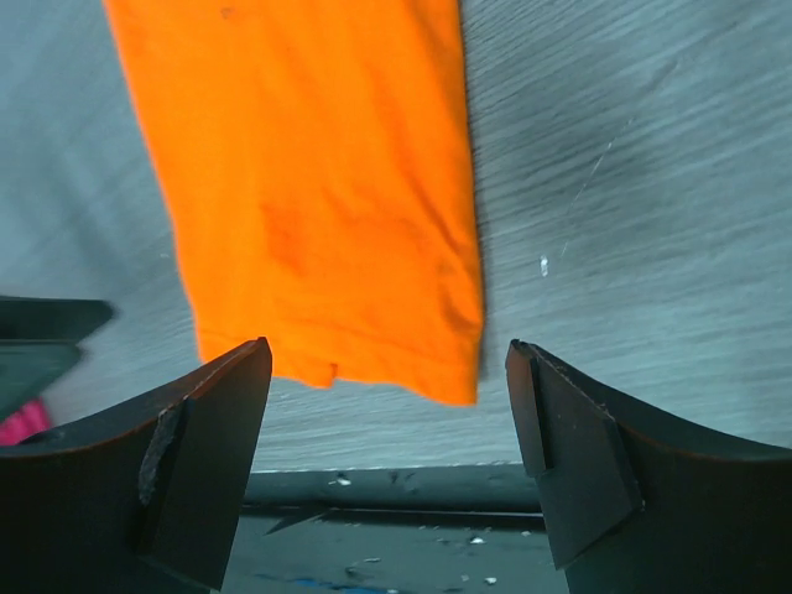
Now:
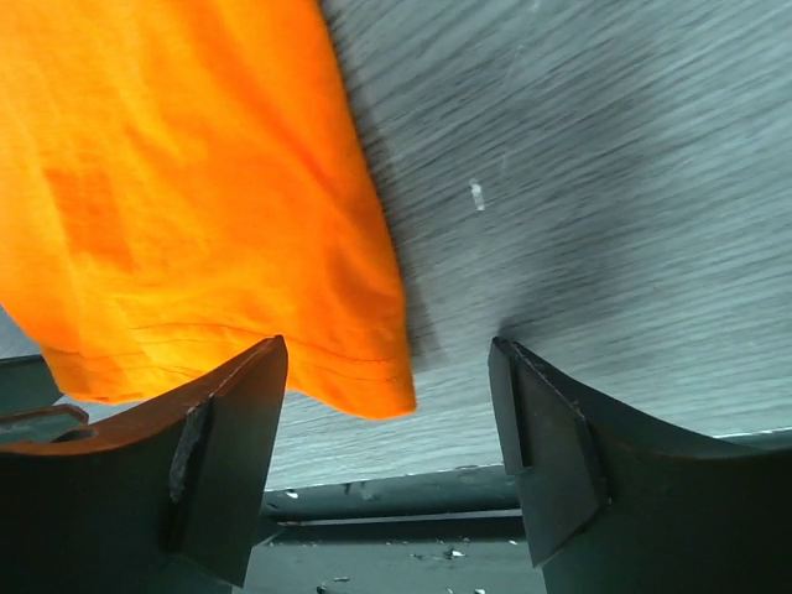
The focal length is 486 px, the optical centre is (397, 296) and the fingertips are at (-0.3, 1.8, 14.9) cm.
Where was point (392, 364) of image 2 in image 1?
[466, 368]
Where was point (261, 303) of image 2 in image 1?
[380, 314]
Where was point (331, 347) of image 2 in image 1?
[425, 351]
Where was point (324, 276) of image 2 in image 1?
[431, 300]
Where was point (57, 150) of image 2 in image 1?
[271, 192]
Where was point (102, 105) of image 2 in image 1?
[310, 172]
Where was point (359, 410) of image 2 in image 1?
[438, 398]
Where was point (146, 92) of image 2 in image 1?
[345, 169]
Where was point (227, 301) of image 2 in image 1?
[355, 309]
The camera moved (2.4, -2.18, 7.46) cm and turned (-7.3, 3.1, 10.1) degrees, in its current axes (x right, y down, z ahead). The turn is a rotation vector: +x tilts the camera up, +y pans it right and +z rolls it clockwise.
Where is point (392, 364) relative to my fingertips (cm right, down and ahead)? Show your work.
In image 1: (466, 368)
Lens distortion: small
With the camera's turn undone = (466, 368) rotated by (7.3, -3.1, -10.1) degrees = (445, 295)
Shift in y = 295 - 364 = -69 px
Pixels from centre = 295 - 296 = -1 px
Depth = (focal length × move down - pixels from centre × move ahead) / shift = (486 × (-2.18) - (-1) × 7.46) / (-69) = (-1059.48 - (-7.46)) / (-69) = -1052.02 / (-69) = 15.2 cm
Right of the camera = (x - centre x) × depth / focal length = (392 - 397) × 15.2 / 486 = -0.2 cm
Down from the camera = (y - centre y) × depth / focal length = (364 - 296) × 15.2 / 486 = 2.1 cm
Offset = (right, down, depth) - fingertips = (-0.2, 2.1, 15.2) - (-0.3, 1.8, 14.9) = (0.1, 0.3, 0.3) cm
Between the fingers? yes
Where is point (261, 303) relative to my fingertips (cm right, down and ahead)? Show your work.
In image 1: (380, 314)
Lens distortion: small
With the camera's turn undone = (380, 314) rotated by (7.3, -3.1, -10.1) degrees = (352, 257)
Shift in x = 352 - 261 = 91 px
Pixels from centre = 352 - 397 = -45 px
Depth = (focal length × move right - pixels from centre × move ahead) / shift = (486 × 2.4 - (-45) × 7.46) / 91 = (1166.4 - (-335.7)) / 91 = 1502.1 / 91 = 16.5 cm
Right of the camera = (x - centre x) × depth / focal length = (261 - 397) × 16.5 / 486 = -4.6 cm
Down from the camera = (y - centre y) × depth / focal length = (303 - 296) × 16.5 / 486 = 0.2 cm
Offset = (right, down, depth) - fingertips = (-4.6, 0.2, 16.5) - (-0.3, 1.8, 14.9) = (-4.3, -1.6, 1.6) cm
Between the fingers? no
